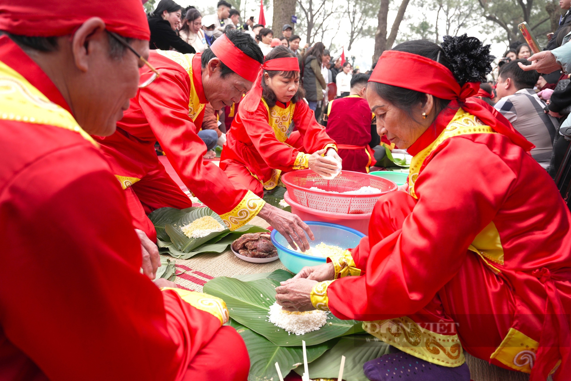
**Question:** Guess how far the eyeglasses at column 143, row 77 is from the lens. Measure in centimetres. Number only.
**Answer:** 87.2

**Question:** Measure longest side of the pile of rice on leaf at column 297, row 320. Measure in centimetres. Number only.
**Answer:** 14.3

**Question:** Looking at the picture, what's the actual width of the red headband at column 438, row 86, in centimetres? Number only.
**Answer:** 6.2

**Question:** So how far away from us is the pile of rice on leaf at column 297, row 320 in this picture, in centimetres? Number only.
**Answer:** 112.9

